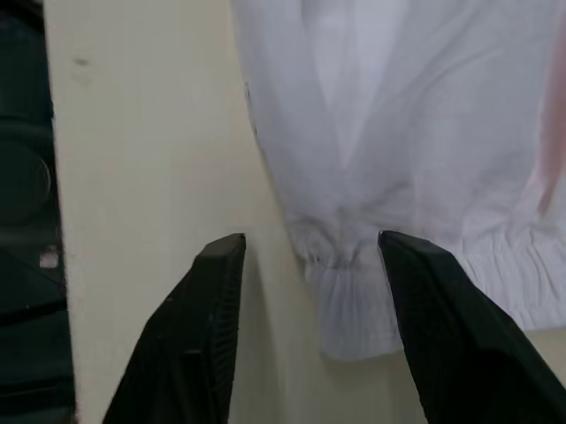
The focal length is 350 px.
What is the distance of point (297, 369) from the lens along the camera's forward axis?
99mm

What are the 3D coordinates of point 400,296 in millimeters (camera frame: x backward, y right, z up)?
(-83, 29, -20)

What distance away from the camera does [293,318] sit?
0.101 m

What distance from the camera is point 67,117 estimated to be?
0.117 meters

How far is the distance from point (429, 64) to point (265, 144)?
5.5 cm

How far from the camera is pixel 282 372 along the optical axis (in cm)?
9.9

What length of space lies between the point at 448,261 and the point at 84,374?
10.6 cm

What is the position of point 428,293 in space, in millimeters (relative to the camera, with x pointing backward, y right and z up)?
(-69, 30, -16)

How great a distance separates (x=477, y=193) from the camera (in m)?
0.102

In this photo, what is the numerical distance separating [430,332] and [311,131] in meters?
0.062

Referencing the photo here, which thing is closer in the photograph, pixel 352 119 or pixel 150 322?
pixel 150 322

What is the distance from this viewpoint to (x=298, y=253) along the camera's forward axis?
10.4 cm

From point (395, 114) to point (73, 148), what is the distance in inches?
4.08

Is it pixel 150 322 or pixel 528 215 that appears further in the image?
pixel 528 215

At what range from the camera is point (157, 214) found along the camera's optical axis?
0.111 m

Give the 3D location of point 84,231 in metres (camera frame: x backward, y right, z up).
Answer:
(-0.109, -0.061, -0.006)

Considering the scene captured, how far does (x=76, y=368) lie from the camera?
10.4cm

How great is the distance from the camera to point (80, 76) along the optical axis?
0.119m

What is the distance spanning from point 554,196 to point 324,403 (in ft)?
0.295

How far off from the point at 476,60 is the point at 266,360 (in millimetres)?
108
